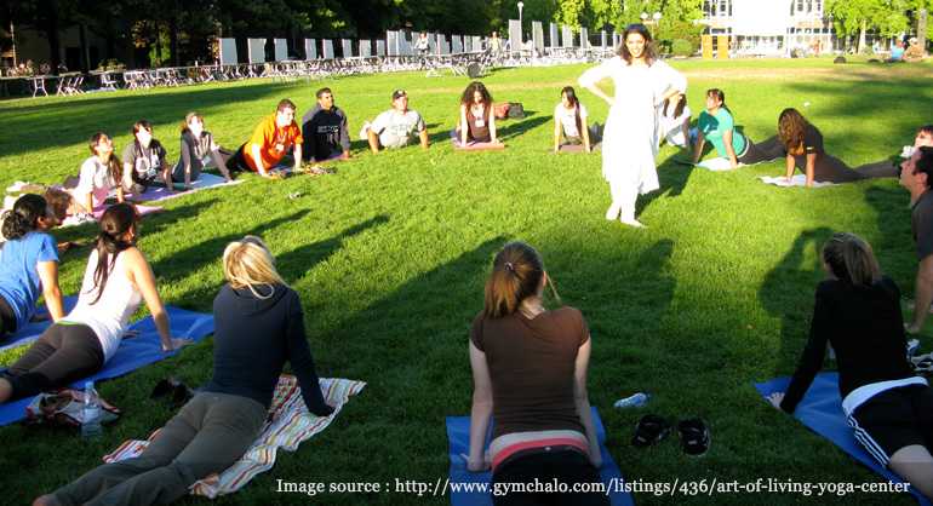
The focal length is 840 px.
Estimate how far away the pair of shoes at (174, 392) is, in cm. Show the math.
Edge pixels: (155, 384), (190, 399)
Physical span ~ 23.2 cm
Span in pixels = sqrt((190 - 155)**2 + (399 - 384)**2) = 38 px
Distance = focal length * physical span / span in pixels = 840 * 23.2 / 38 = 512.8 cm
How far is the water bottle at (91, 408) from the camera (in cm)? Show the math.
Edge pixels: (93, 382), (87, 435)
Physical span ~ 30.3 cm
Span in pixels = sqrt((93 - 87)**2 + (435 - 382)**2) = 53 px
Distance = focal length * physical span / span in pixels = 840 * 30.3 / 53 = 480.2 cm
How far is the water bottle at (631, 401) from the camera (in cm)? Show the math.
Edge pixels: (613, 403), (649, 398)
Physical span ~ 20.9 cm
Span in pixels = sqrt((649 - 613)**2 + (403 - 398)**2) = 36 px
Distance = focal length * physical span / span in pixels = 840 * 20.9 / 36 = 487.7 cm
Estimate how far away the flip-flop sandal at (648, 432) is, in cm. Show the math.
Edge pixels: (633, 431), (669, 431)
Physical span ~ 18.8 cm
Span in pixels = 669 - 633 = 36 px
Distance = focal length * physical span / span in pixels = 840 * 18.8 / 36 = 438.7 cm
